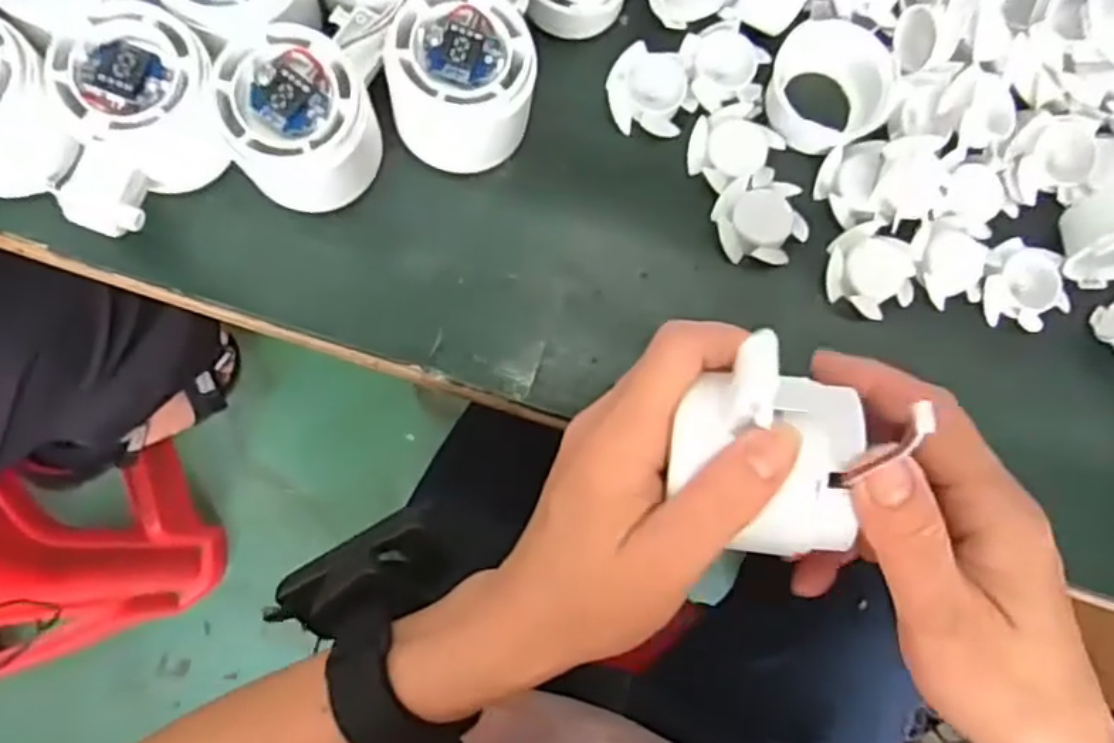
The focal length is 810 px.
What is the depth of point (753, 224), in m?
0.356
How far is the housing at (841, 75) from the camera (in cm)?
37.3
